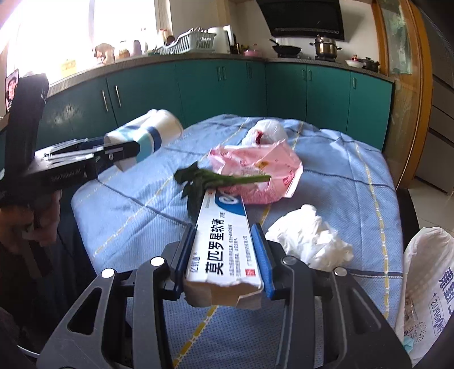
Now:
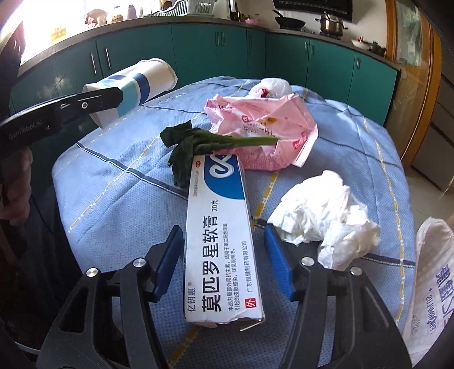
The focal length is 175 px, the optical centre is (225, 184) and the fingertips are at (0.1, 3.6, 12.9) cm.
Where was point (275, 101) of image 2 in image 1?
[266, 147]
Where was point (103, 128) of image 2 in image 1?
[123, 171]
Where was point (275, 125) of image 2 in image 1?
[267, 167]
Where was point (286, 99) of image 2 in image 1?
[275, 145]
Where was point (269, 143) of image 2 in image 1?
[263, 180]
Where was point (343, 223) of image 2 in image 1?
[313, 244]
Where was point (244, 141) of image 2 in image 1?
[242, 180]
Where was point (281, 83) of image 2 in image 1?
[273, 125]
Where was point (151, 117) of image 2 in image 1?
[162, 158]
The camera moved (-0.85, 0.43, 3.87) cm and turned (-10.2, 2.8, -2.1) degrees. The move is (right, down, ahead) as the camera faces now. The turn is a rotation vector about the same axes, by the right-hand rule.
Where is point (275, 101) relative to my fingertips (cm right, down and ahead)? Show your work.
In image 1: (266, 147)
Lens distortion: too large to triangulate
Estimated depth ≈ 16.1 cm
Right of the camera ≈ 5.2 cm
Down from the camera ≈ -8.6 cm
Offset = (right, down, depth) − fingertips = (5.2, -8.6, 16.1) − (0.1, 3.6, 12.9) = (5.1, -12.2, 3.2) cm
Would closing now pinch that exact spot? no
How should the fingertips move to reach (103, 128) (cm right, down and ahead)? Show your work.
In image 1: (123, 171)
Lens distortion: too large to triangulate
Estimated depth ≈ 13.6 cm
Right of the camera ≈ -12.0 cm
Down from the camera ≈ -5.5 cm
Offset = (right, down, depth) − fingertips = (-12.0, -5.5, 13.6) − (0.1, 3.6, 12.9) = (-12.1, -9.1, 0.7) cm
Would closing now pinch that exact spot? no
